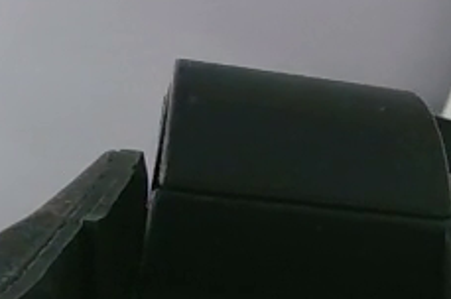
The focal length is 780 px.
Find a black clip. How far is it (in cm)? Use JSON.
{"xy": [292, 223], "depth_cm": 9.9}
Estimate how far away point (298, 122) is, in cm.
10.7
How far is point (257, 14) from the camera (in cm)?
65.4
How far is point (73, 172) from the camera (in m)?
0.684
